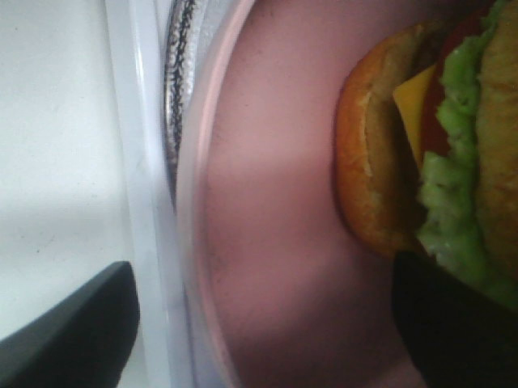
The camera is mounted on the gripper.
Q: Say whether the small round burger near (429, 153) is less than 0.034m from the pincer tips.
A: Nope.
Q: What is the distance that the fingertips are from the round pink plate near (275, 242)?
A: Approximately 2.7cm.
